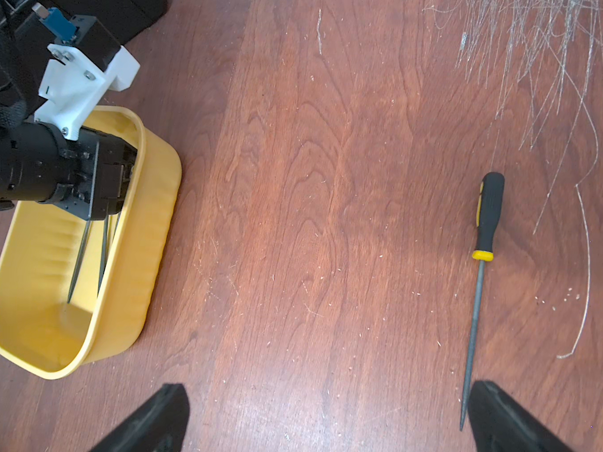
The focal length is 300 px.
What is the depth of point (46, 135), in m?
0.237
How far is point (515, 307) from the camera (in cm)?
21.6
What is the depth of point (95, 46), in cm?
24.9
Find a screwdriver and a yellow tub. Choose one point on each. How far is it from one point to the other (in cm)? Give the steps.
Screwdriver: pixel (490, 200), depth ≈ 21.5 cm
Yellow tub: pixel (52, 335), depth ≈ 32.9 cm
Offset across the image ≈ 44.1 cm
Depth offset = 32.9 - 21.5 = 11.4 cm
Total distance = sqrt(offset across the image^2 + depth offset^2) = sqrt(44.1^2 + 11.4^2) = 45.5 cm
